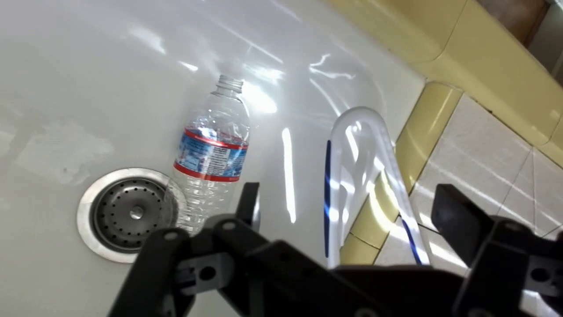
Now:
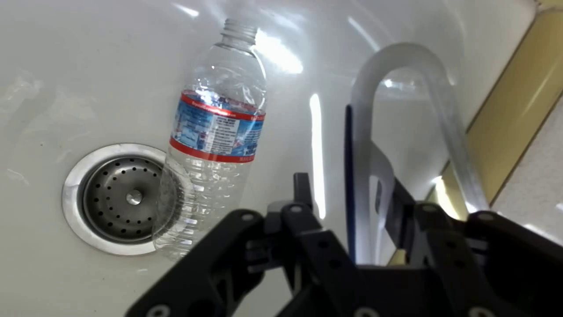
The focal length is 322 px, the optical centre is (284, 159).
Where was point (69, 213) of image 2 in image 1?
[81, 227]
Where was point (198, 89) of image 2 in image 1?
[199, 126]
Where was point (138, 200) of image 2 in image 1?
[139, 216]
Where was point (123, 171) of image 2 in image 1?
[126, 191]
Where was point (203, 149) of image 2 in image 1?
[202, 172]
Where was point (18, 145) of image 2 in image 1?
[44, 169]
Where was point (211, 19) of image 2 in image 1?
[208, 73]
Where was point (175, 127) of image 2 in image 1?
[180, 155]
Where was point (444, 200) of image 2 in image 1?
[375, 203]
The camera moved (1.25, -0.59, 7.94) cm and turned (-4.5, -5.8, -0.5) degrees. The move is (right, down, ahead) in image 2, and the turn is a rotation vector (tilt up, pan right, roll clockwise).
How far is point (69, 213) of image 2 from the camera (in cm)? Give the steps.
In image 1: (81, 227)
Lens distortion: small
Corrected for the turn = (81, 227) rotated by (4.5, 5.8, 0.5) degrees = (126, 196)
Parallax in x = 126 - 69 = 57 px
Pixels from centre = 126 - 284 = -158 px
Depth = (focal length × move right - pixels from centre × move ahead) / parallax = (322 × 1.25 - (-158) × 7.94) / 57 = (402.5 - (-1254.52)) / 57 = 1657.02 / 57 = 29.1 cm
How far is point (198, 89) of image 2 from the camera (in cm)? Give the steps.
In image 1: (199, 126)
Lens distortion: small
Corrected for the turn = (199, 126) rotated by (4.5, 5.8, 0.5) degrees = (233, 101)
Parallax in x = 233 - 198 = 35 px
Pixels from centre = 233 - 284 = -51 px
Depth = (focal length × move right - pixels from centre × move ahead) / parallax = (322 × 1.25 - (-51) × 7.94) / 35 = (402.5 - (-404.94)) / 35 = 807.44 / 35 = 23.1 cm
